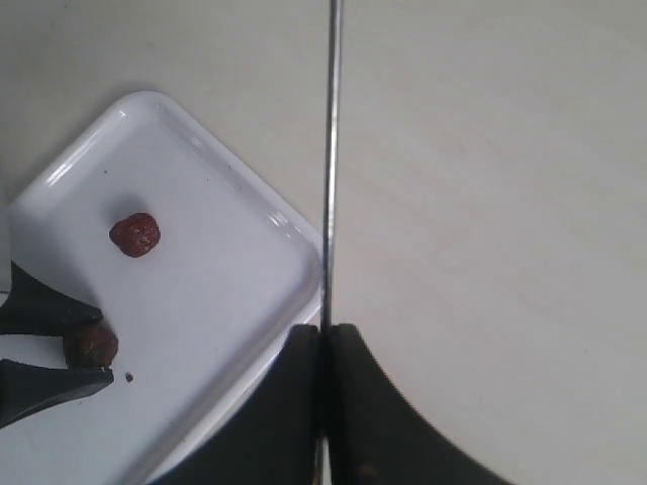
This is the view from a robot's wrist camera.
Is the camera more than 40 cm away from the surface at [506, 412]?
A: No
B: Yes
=> A
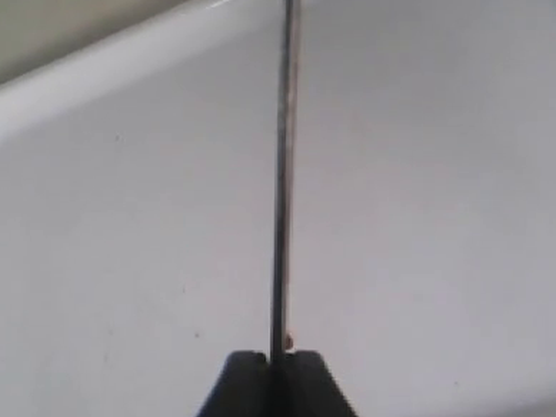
Is the camera more than 10 cm away from the surface at [310, 290]?
A: Yes
B: No
=> A
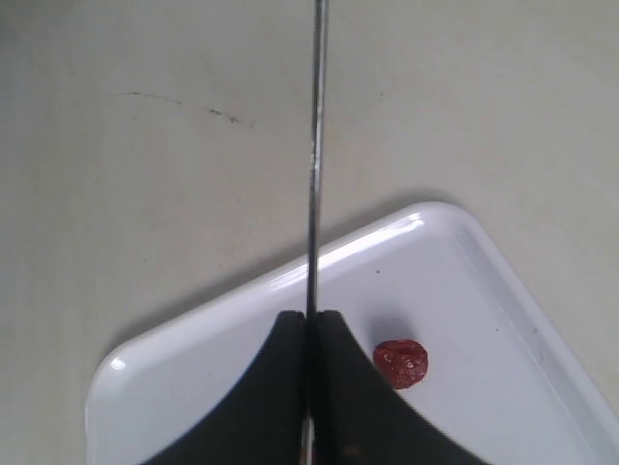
Is the camera more than 19 cm away from the surface at [196, 229]?
A: No
B: Yes
=> B
